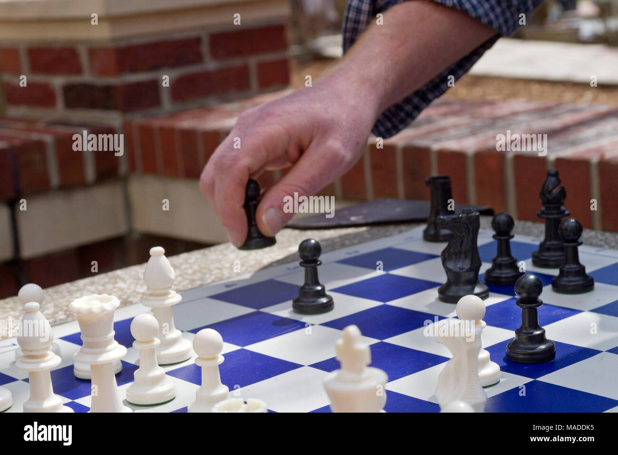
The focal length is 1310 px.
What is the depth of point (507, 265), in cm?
99.7
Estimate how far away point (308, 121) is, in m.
0.990
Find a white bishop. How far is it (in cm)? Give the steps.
Location: (39, 361)
Edge pixels: (29, 302), (46, 411)
Size in the image = sqrt((46 - 29)^2 + (411 - 302)^2) = 110 px
Physical size: about 6.7 cm
Distance = focal length * physical size / size in the image = 1310 * 6.7 / 110 = 79.8 cm
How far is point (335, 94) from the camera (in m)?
1.021
